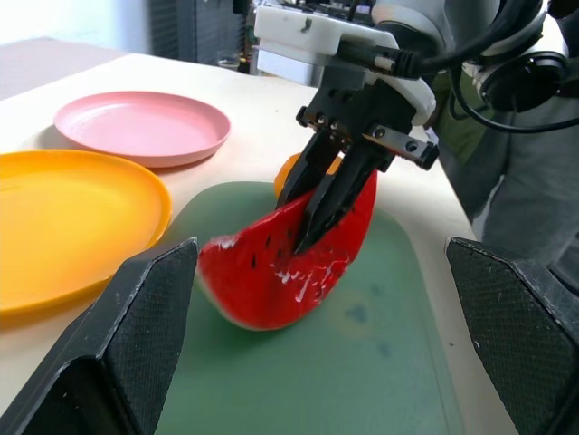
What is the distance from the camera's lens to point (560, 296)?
0.065m

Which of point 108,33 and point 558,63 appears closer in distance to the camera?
point 558,63

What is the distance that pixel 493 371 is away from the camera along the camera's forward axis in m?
0.079

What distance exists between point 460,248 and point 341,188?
0.354ft

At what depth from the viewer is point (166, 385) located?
0.248ft

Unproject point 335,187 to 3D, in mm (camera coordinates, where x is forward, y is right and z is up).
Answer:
(200, 26, 18)

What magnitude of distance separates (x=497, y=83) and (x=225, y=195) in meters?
0.255

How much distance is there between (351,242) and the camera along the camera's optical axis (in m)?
0.242

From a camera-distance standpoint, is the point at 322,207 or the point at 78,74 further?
the point at 78,74

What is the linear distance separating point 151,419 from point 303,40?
13.1 centimetres

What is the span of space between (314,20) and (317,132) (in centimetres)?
9.2

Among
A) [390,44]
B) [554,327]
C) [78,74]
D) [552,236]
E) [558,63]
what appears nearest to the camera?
[554,327]

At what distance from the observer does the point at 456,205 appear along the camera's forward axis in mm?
414

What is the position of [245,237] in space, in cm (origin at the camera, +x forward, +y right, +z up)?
(18.4, -2.2, -1.0)

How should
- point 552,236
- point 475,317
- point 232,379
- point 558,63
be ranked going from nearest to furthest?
point 475,317 → point 232,379 → point 558,63 → point 552,236

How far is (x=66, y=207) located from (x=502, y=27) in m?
0.320

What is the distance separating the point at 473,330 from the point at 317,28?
4.52 inches

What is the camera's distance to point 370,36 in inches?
5.58

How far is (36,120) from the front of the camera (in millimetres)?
436

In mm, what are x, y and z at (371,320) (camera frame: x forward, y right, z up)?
(246, 57, -70)

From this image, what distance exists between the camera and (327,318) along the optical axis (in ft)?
0.790

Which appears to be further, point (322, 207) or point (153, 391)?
point (322, 207)

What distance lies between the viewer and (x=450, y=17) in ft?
0.652
